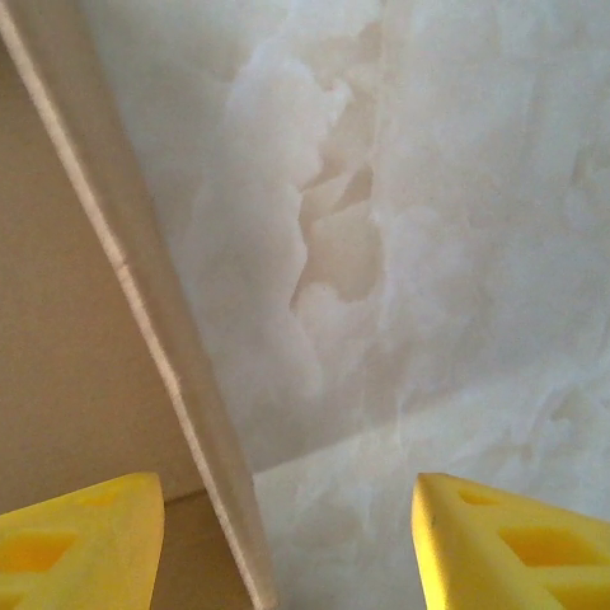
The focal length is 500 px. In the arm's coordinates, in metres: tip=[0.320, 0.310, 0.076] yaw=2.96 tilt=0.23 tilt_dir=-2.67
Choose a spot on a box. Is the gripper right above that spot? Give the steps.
Box: at (45, 365)
Going straight down, the gripper lands at: (247, 362)
Error right in the image ≈ -0.059 m
Error up in the image ≈ 0.003 m
Image right, in the arm's axes = (cos(yaw), sin(yaw)) = (cos(2.96), sin(2.96)) = (-0.984, 0.181)
Image up, in the arm's axes = (-sin(yaw), cos(yaw)) = (-0.181, -0.984)
Move = error right × image right + error up × image up = -0.059 × (-0.984, 0.181) + 0.003 × (-0.181, -0.984) = (0.058, -0.014) m
Goal = tip + move = (0.320, 0.310) + (0.058, -0.014) = (0.378, 0.296) m
Distance to move = √(0.058² + (-0.014)²) = 0.060 m
Lined up (within 0.02 m)? 0.060 ≥ 0.02, so no
